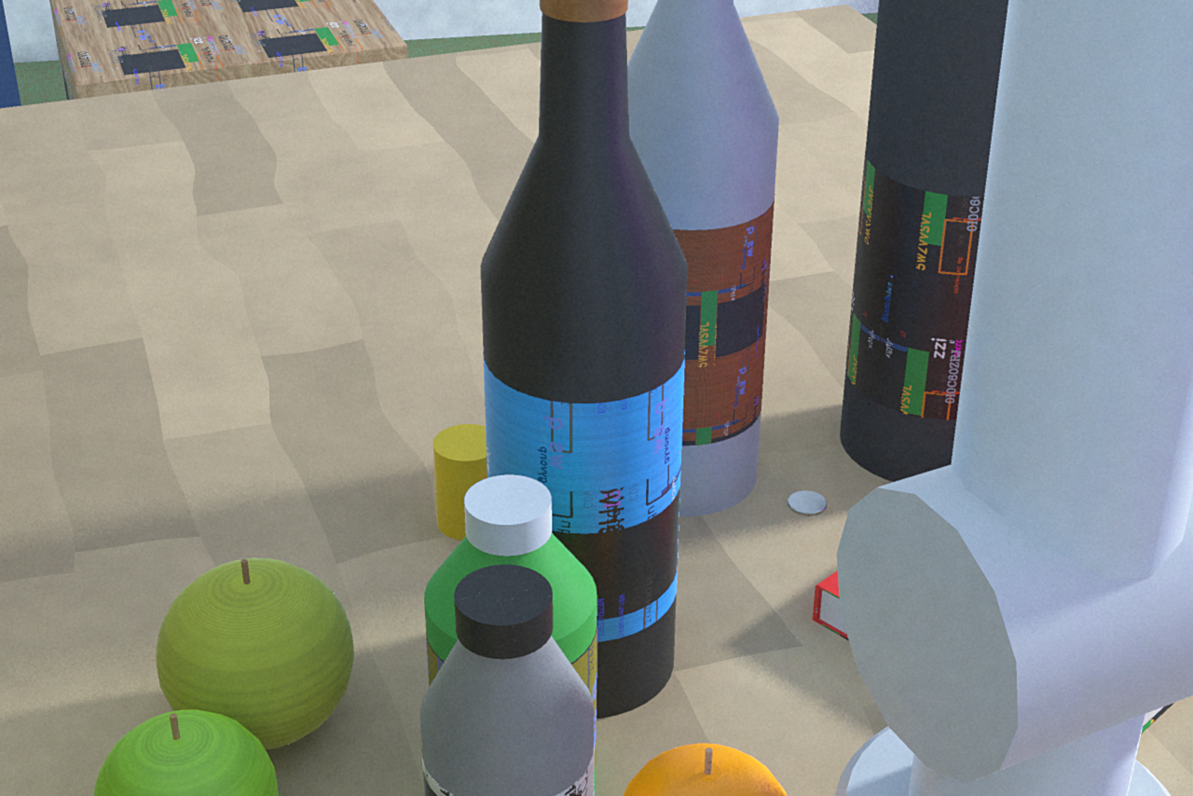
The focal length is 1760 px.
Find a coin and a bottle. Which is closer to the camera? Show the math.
Coin: pixel (807, 503), depth ≈ 83.7 cm
Bottle: pixel (593, 347), depth ≈ 62.1 cm
Compare the depths: 62.1 < 83.7
Closer to the camera: bottle
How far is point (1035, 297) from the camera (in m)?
0.483
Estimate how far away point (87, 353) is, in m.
0.959
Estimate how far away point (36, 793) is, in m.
0.675
